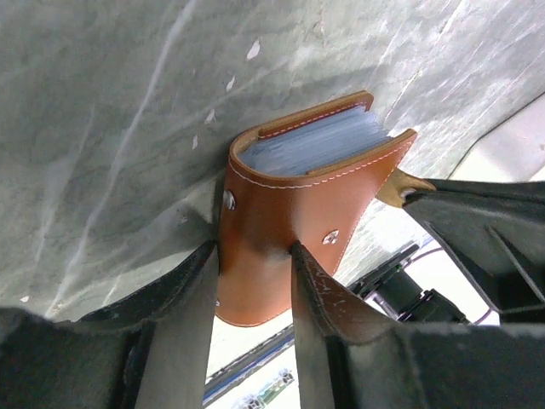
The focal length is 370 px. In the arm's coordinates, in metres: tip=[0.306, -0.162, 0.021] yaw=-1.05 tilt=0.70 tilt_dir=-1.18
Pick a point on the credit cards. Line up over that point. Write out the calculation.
Credit cards: pixel (311, 145)
Where the gripper would land: (255, 249)
Offset right in the picture ~ 0.027 m
Offset up in the picture ~ 0.042 m
Picture right, in the arm's axes = (cos(yaw), sin(yaw)) = (cos(-1.05), sin(-1.05)) = (0.498, -0.867)
Picture up, in the arm's axes = (-sin(yaw), cos(yaw)) = (0.867, 0.498)
Move = offset right * picture right + offset up * picture up = 0.027 * (0.498, -0.867) + 0.042 * (0.867, 0.498) = (0.050, -0.002) m
New position = tip + move = (0.306, -0.162) + (0.050, -0.002) = (0.356, -0.164) m
Distance to move = sqrt(0.050**2 + (-0.002)**2) = 0.050 m
Lined up to begin with (within 0.02 m)? 0.050 >= 0.02, so no
